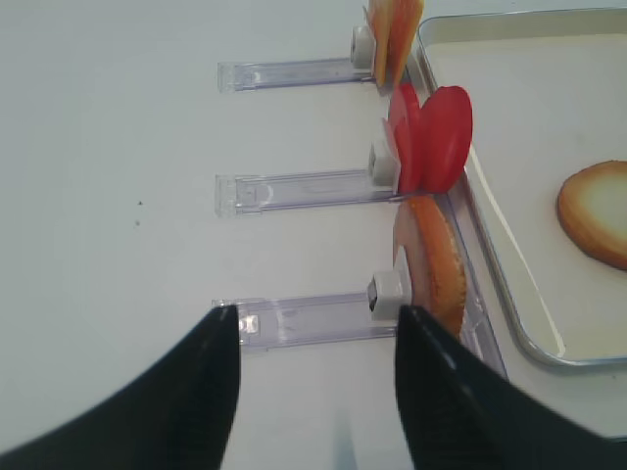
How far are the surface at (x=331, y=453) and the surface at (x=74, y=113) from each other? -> 397 millimeters.
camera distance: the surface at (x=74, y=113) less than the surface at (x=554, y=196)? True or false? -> False.
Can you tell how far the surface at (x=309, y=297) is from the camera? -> 351 millimeters.
